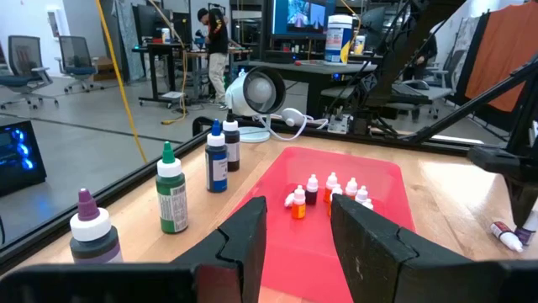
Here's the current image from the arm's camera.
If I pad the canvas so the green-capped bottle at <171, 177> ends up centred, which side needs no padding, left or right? right
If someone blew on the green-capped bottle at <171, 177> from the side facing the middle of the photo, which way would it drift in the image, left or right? left
